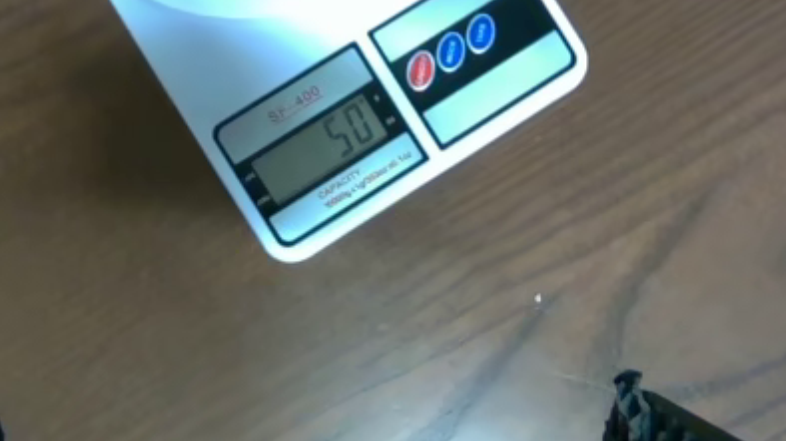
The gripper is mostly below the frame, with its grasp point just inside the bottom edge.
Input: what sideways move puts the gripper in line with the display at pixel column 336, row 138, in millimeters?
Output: Right 13 millimeters
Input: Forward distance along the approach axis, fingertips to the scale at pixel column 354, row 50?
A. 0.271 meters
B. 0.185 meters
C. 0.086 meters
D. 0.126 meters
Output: B. 0.185 meters
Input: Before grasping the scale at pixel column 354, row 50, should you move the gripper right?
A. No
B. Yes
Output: B. Yes
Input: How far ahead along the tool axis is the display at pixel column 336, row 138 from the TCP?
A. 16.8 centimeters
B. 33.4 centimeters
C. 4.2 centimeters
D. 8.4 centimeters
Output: A. 16.8 centimeters
